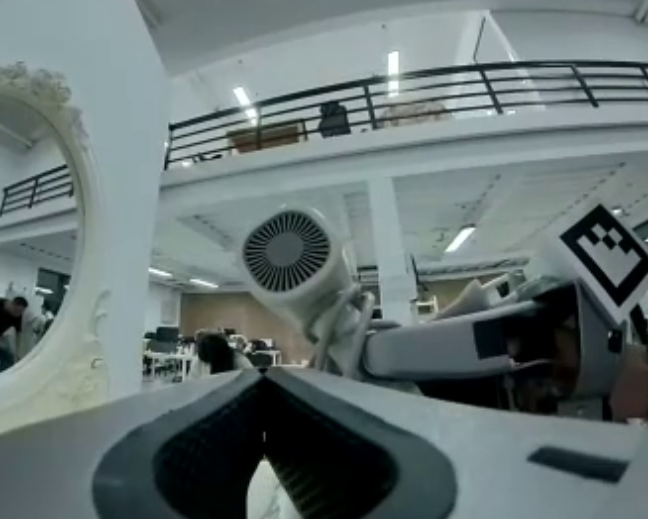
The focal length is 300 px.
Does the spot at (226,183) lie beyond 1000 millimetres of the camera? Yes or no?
yes
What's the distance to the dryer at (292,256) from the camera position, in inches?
Somewhere near 7.0 inches.
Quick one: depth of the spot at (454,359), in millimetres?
I'd estimate 160 millimetres.
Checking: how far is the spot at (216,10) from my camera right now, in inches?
The depth is 135.0 inches.
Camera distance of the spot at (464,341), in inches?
It's roughly 6.3 inches from the lens.
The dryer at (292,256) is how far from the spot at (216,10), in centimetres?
Around 518.5 centimetres, point to point.
